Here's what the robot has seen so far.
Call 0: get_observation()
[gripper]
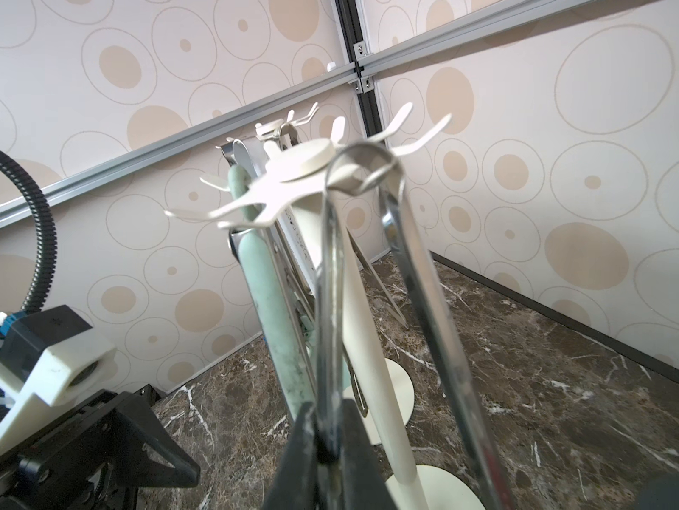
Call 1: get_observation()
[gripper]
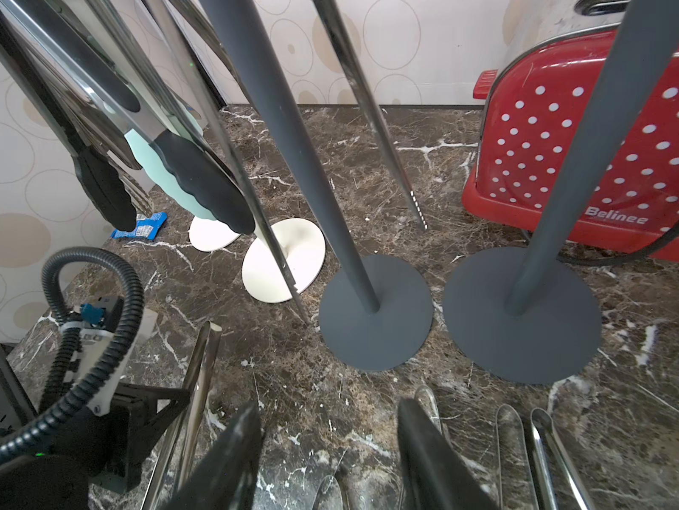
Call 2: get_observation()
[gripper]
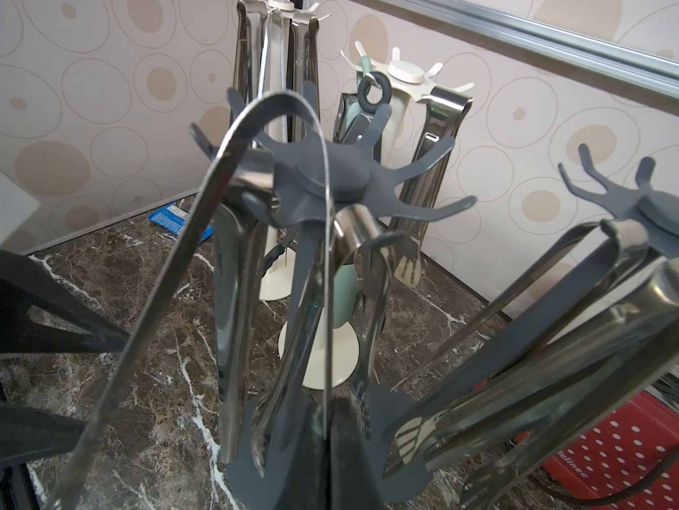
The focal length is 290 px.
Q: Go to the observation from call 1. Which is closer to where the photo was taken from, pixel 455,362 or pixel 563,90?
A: Pixel 563,90.
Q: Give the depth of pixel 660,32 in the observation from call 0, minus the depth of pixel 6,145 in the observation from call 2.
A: -6.3 inches.
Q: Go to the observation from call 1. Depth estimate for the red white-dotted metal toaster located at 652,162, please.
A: About 8.9 inches.
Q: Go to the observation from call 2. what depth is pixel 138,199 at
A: About 25.8 inches.
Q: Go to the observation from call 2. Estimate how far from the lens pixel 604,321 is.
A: About 4.9 inches.
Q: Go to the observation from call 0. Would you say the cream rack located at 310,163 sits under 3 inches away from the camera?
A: No.
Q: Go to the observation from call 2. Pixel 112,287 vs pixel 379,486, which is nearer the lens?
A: Pixel 379,486.
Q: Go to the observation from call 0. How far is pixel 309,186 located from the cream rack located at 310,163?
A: About 0.4 inches.
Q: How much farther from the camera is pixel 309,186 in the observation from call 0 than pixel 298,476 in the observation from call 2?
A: 1.2 inches.
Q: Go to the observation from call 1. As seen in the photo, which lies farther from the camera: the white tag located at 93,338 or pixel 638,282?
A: Pixel 638,282.
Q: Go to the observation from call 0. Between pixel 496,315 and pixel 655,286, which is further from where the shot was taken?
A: Pixel 496,315.
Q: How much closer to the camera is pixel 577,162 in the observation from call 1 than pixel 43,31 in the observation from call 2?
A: 10.1 inches.
